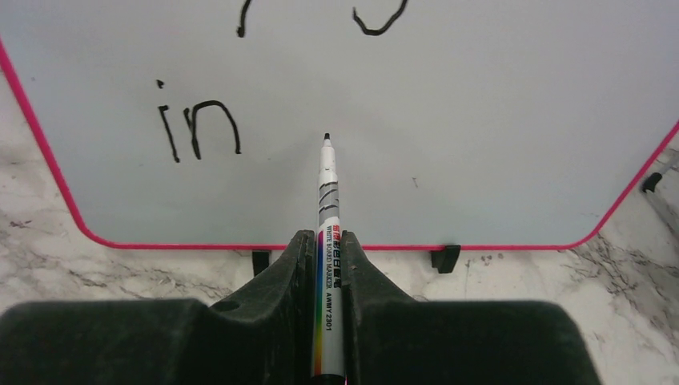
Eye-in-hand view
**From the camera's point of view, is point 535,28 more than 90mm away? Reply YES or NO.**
YES

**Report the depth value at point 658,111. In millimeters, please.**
Approximately 236mm.

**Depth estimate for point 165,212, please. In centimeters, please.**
Depth: 24.2cm.

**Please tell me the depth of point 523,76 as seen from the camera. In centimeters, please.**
20.9cm, roughly.

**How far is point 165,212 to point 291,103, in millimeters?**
roughly 121mm

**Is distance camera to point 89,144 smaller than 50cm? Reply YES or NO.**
YES

